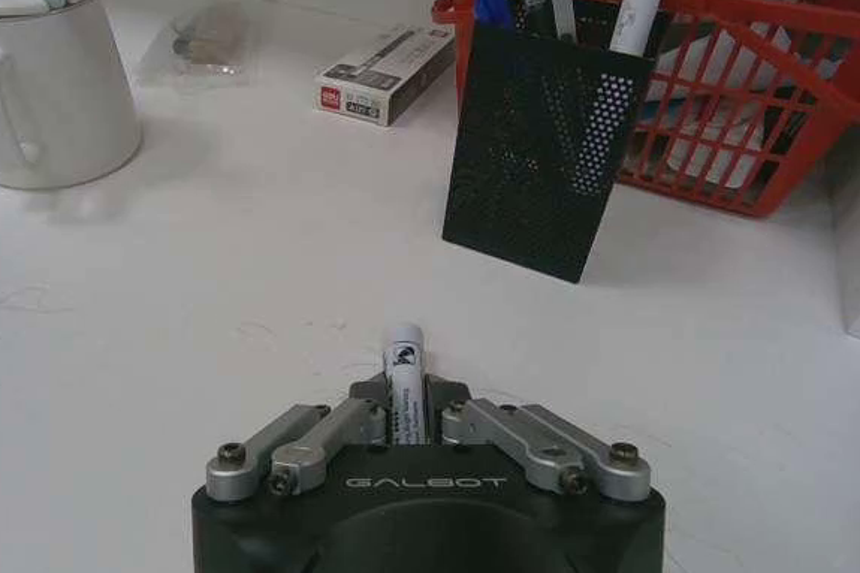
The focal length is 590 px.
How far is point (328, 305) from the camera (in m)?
0.262
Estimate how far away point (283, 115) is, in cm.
39.9
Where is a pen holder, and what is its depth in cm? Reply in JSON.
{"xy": [540, 142], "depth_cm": 24.8}
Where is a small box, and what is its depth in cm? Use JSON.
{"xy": [385, 74], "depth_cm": 40.7}
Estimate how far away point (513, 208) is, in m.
0.272
